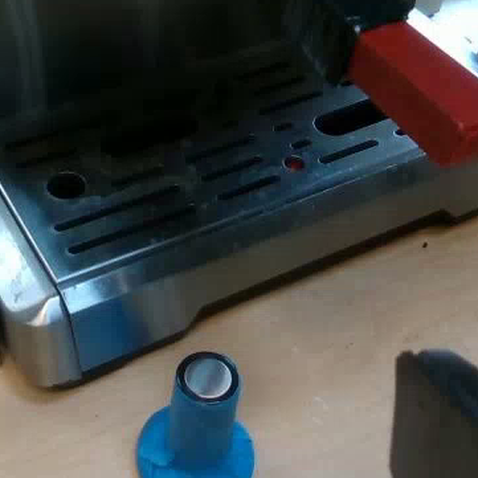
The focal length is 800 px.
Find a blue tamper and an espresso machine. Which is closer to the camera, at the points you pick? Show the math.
Blue tamper: pixel (193, 446), depth: about 31.2 cm
Espresso machine: pixel (182, 146), depth: about 40.6 cm
Depths: 31.2 < 40.6
Closer: blue tamper
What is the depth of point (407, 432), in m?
0.114
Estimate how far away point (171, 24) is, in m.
0.422
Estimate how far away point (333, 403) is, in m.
0.371
